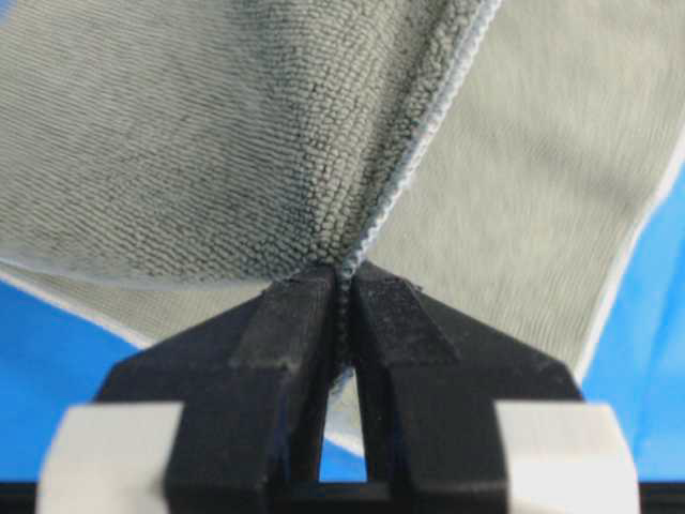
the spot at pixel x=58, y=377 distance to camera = 238 millimeters
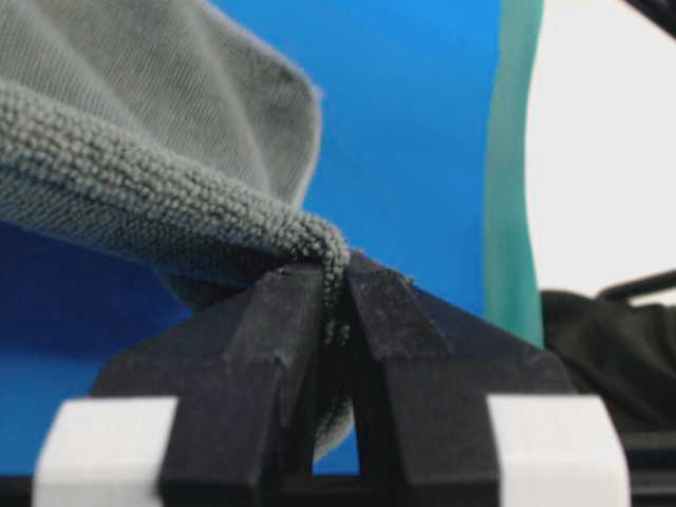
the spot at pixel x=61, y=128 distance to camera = 134 millimeters
